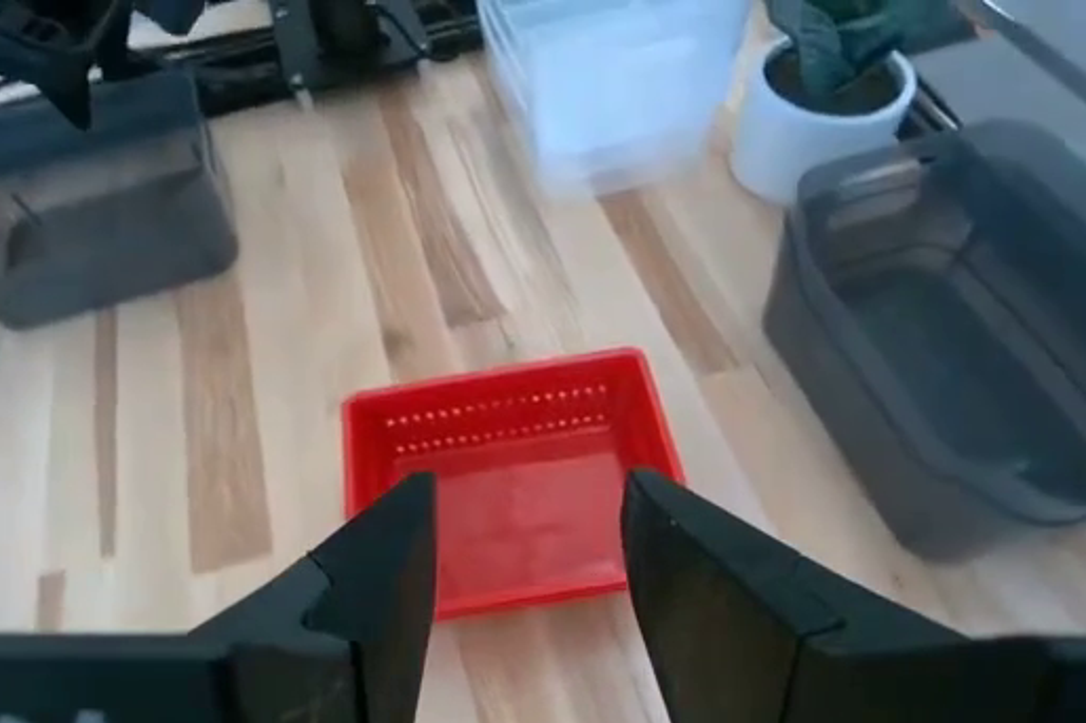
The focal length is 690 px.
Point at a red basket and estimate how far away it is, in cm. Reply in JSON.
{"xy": [530, 433], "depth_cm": 38.8}
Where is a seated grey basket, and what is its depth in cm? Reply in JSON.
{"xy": [70, 220], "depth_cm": 54.7}
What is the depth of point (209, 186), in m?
0.48
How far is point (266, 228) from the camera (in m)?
0.52
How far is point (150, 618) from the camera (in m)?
0.38
